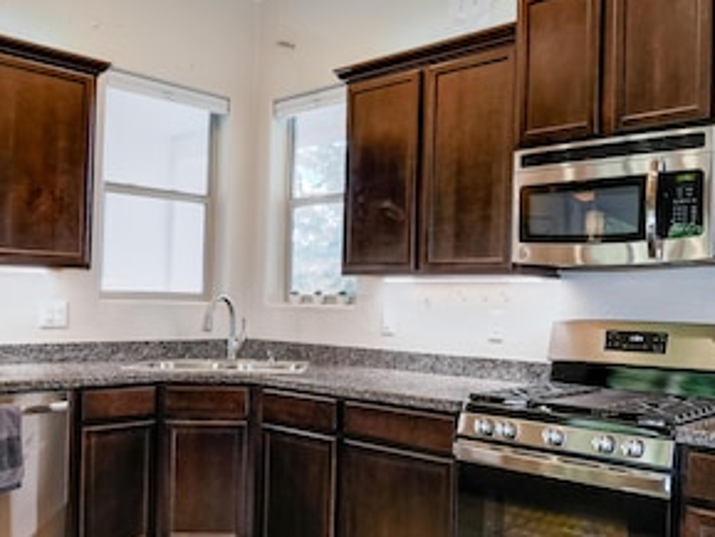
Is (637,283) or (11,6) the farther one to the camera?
(11,6)

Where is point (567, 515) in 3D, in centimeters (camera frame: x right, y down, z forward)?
(66, 77, 240)

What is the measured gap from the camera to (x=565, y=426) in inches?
94.8

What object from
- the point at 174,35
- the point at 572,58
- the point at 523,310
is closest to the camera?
the point at 572,58

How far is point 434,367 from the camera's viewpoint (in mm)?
3725

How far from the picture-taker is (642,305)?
9.77 ft

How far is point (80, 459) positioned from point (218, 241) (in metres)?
1.71

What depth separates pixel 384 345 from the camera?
400 centimetres

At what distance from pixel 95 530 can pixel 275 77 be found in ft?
8.79

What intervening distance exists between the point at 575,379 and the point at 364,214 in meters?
1.25

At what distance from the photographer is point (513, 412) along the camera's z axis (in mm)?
2545

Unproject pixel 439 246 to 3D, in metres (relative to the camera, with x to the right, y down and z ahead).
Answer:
(0.36, -0.09, 3.37)

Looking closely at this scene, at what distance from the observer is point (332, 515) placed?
3212 mm

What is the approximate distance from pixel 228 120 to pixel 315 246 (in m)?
0.94

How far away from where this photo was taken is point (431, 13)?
3.94 metres

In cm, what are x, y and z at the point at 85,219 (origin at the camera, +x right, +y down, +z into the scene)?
(-125, -23, 382)

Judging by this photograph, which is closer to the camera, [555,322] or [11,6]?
[555,322]

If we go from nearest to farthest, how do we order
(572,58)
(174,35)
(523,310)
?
(572,58) < (523,310) < (174,35)

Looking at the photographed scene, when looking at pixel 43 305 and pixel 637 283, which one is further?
pixel 43 305

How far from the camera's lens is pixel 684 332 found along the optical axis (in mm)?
2778

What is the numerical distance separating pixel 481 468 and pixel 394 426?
448 millimetres

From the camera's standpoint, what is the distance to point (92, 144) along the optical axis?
392 cm

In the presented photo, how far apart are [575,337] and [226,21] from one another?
113 inches
